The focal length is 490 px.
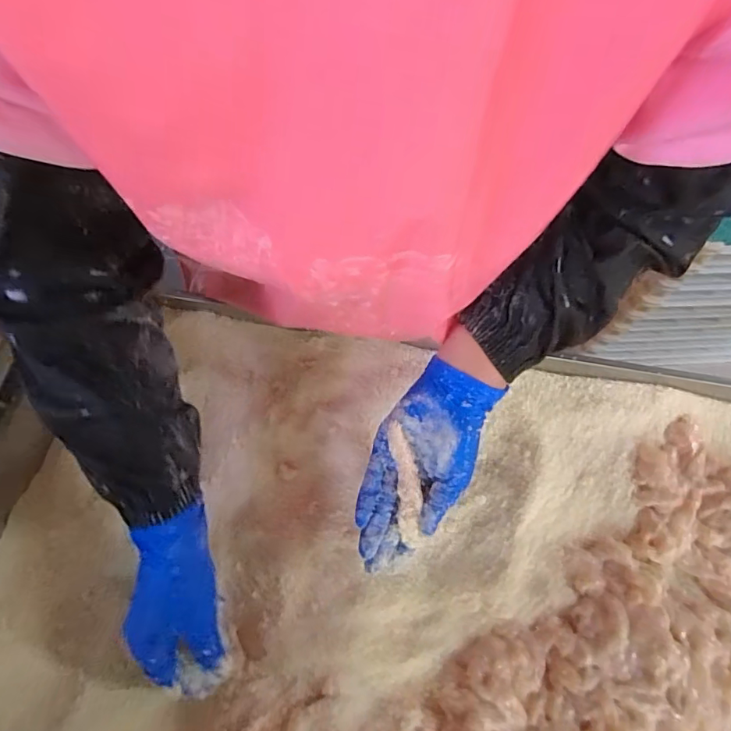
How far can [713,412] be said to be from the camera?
0.49m

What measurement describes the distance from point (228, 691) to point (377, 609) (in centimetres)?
14.3

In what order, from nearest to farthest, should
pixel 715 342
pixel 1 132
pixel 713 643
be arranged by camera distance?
pixel 1 132
pixel 713 643
pixel 715 342

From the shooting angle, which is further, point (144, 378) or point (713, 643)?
point (713, 643)

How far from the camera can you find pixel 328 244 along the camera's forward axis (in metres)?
0.27

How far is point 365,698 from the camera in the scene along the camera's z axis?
1.341ft

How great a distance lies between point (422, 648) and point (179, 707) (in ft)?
0.73

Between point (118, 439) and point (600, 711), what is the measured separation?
42.7 cm

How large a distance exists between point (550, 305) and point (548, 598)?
0.895 ft

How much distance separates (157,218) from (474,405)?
254 mm

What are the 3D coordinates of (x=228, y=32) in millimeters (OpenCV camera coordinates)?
(-49, -120, 186)

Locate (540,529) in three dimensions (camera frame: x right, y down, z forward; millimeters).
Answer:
(173, 162, 466)

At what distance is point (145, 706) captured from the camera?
44.0 cm

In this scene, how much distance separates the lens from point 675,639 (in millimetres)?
395

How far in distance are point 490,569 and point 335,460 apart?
0.590ft

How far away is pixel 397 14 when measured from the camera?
0.583 ft

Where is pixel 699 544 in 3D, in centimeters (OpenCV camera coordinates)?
(32.3, 17.3, 44.6)

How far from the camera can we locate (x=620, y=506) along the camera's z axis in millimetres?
466

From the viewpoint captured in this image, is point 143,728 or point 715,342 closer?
point 143,728

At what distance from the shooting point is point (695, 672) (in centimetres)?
38.3

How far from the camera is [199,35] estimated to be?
0.609ft

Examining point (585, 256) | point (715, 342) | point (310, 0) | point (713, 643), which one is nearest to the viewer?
point (310, 0)

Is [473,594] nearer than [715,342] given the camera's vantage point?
Yes
